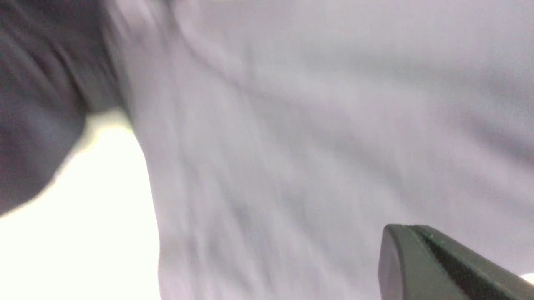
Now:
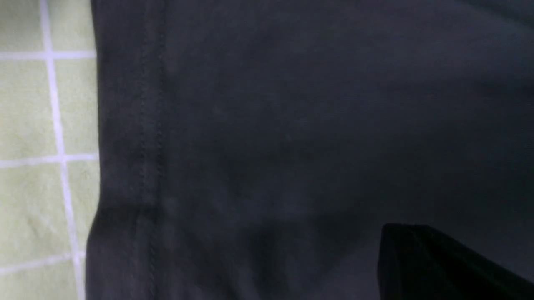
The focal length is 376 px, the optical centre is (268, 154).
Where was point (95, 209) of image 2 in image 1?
[187, 255]
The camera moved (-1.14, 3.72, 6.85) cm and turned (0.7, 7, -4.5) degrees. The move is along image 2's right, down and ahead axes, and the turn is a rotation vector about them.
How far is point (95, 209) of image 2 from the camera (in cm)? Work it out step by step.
Match in image 1: (187, 255)
Lens distortion: small
Without the rotation = (187, 255) rotated by (-0.7, -7, 4.5) degrees = (129, 255)
Shift in y = 255 - 209 = 46 px
Pixels from centre = 255 - 154 = 101 px
Depth = (focal length * move down - pixels from centre * move ahead) / shift = (376 * 3.72 - 101 * 6.85) / 46 = (1398.72 - 691.85) / 46 = 706.87 / 46 = 15.4 cm
